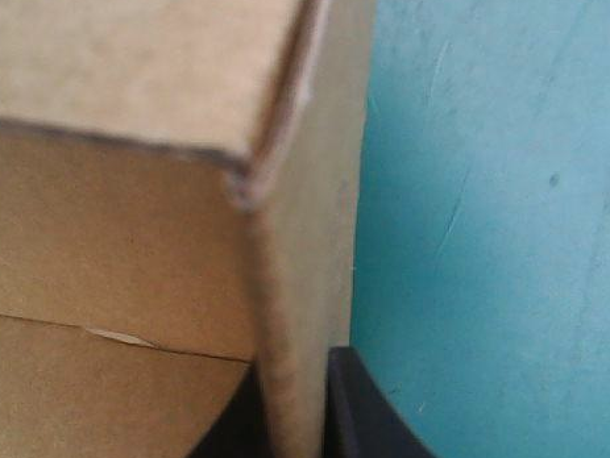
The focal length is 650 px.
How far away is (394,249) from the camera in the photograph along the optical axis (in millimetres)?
269

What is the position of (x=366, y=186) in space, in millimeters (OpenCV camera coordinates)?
(26, -18, 271)

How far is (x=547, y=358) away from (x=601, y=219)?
5.8 cm

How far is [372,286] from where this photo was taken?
271mm

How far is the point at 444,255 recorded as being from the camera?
266 millimetres

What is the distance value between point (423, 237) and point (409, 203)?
0.050ft

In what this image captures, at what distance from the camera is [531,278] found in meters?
0.260

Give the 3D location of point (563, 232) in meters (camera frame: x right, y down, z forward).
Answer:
(0.101, 0.001, 0.257)

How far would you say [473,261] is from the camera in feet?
0.865

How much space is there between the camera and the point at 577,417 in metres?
0.258

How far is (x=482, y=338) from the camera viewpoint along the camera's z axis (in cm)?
26.4

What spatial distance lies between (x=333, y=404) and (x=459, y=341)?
7.04 inches

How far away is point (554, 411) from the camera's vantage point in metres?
0.260

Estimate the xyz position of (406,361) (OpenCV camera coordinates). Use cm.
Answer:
(4.2, 5.5, 27.0)

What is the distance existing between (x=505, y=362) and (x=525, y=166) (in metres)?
0.078

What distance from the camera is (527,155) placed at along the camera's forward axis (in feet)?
0.851

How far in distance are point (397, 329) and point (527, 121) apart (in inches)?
3.87

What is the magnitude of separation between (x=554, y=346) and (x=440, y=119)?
0.101 m
